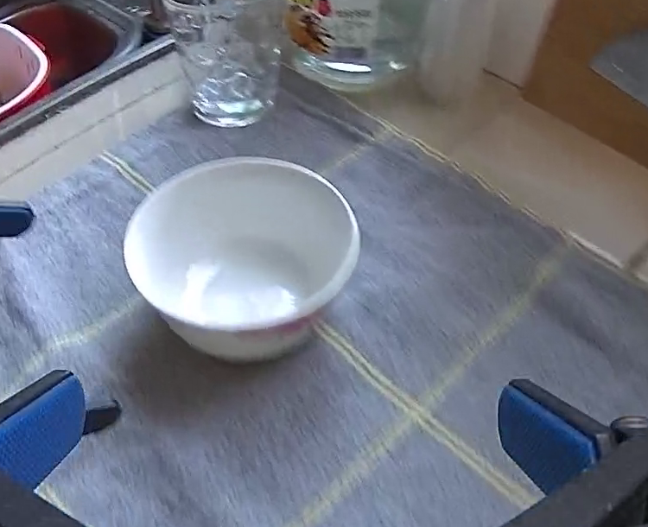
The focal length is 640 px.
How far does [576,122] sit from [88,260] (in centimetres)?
29.0

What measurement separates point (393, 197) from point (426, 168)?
0.109 ft

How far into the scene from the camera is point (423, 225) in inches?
14.24

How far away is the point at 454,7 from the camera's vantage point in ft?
1.292

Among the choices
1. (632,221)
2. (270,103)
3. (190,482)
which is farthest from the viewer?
(270,103)

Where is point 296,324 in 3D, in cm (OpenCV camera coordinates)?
(-1.1, 2.5, 26.7)

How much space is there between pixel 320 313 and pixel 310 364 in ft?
0.126

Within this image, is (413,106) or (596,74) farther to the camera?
(413,106)

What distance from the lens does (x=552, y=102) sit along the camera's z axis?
350 mm

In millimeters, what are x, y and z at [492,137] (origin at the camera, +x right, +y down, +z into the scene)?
(116, -85, 424)

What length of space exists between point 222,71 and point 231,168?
0.101 metres

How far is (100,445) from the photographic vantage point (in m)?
0.270

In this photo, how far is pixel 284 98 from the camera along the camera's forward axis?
1.457 ft

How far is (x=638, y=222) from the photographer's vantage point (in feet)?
1.213

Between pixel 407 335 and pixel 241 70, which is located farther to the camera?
pixel 241 70

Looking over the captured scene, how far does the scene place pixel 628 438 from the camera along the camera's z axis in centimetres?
8.7

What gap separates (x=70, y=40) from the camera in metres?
0.535

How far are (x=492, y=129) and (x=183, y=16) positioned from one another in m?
0.221

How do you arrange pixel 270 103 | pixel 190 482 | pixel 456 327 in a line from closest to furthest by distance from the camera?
pixel 190 482, pixel 456 327, pixel 270 103

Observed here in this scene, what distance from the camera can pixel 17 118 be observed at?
42.3 cm

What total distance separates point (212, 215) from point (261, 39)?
0.129 m

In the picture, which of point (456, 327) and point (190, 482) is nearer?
point (190, 482)

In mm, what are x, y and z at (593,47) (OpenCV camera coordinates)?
(153, -119, 324)
